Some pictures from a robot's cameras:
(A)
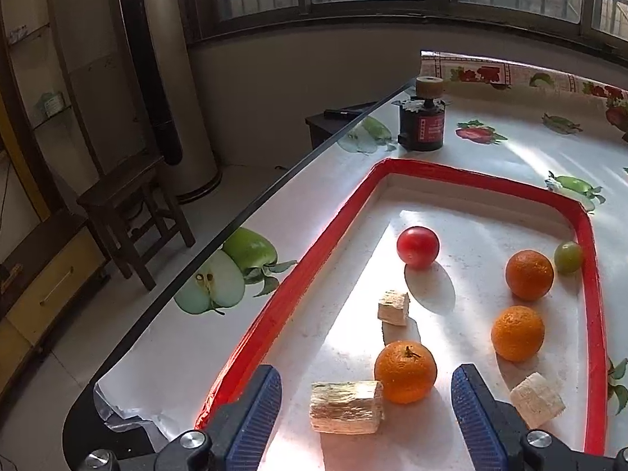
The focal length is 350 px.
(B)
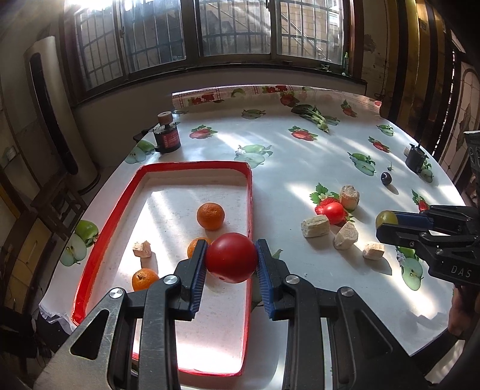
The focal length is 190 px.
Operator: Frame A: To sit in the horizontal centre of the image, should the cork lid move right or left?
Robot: Left
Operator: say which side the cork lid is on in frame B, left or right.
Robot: Left
